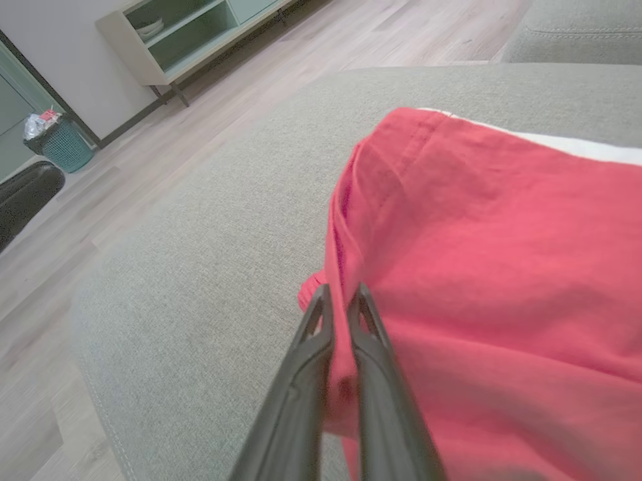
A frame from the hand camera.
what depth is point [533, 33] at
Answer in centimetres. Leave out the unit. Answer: 45.5
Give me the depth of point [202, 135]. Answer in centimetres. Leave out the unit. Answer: 173.7
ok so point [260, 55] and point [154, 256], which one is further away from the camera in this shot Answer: point [260, 55]
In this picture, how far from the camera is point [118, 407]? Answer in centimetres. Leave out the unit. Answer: 24.9
